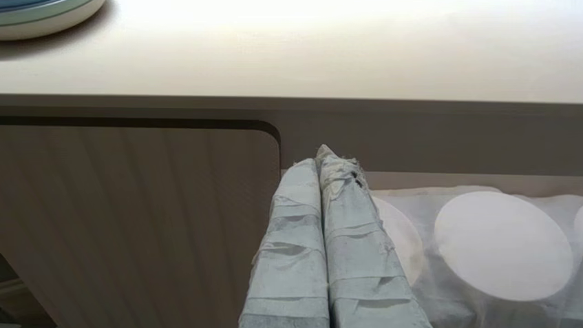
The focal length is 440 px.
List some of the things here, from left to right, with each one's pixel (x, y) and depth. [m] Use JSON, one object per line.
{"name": "white round plate", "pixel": [407, 242], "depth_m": 0.792}
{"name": "white round plate", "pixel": [503, 246], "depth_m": 0.769}

